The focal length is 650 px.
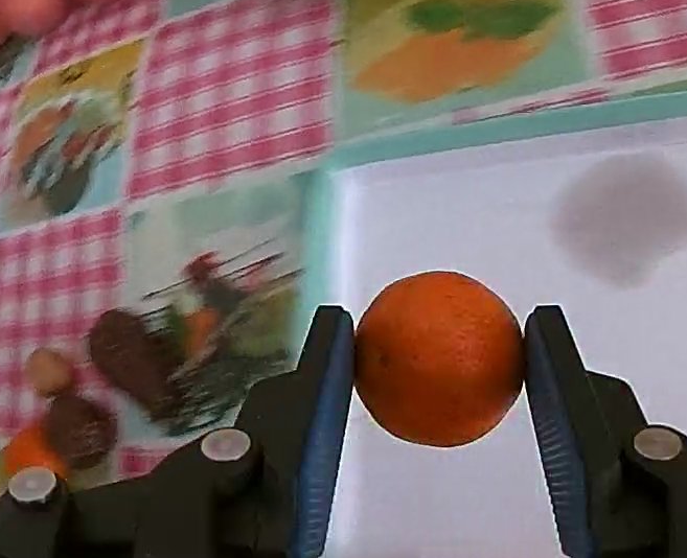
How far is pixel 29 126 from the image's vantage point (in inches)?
15.24

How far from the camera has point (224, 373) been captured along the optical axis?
279 mm

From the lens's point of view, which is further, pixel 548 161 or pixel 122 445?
pixel 122 445

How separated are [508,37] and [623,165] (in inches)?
3.18

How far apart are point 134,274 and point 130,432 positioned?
0.08 meters

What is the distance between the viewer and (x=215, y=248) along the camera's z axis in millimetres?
297

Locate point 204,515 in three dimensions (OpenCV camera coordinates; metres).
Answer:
(-0.016, 0.027, 0.069)

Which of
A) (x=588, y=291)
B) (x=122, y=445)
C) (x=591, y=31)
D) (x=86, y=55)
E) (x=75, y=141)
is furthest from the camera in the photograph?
(x=86, y=55)

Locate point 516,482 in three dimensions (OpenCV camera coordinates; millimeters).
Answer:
(58, 73, 213)

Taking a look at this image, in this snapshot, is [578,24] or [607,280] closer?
[607,280]

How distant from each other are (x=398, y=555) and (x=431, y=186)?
0.14m

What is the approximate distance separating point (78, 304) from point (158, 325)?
59 millimetres

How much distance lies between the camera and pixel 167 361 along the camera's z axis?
0.955ft

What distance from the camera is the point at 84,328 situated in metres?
0.32

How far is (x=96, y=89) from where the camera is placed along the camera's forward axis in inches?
14.48

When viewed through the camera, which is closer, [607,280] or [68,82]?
[607,280]

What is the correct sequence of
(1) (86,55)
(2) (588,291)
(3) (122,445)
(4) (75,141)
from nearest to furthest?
(2) (588,291)
(3) (122,445)
(4) (75,141)
(1) (86,55)

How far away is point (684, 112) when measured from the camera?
200mm

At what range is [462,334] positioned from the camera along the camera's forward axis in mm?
112

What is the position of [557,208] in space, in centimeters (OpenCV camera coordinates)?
(8.0, -2.5, 23.1)

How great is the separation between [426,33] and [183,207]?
144 mm

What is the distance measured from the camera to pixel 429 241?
0.25 meters

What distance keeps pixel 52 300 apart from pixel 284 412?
29.1 centimetres
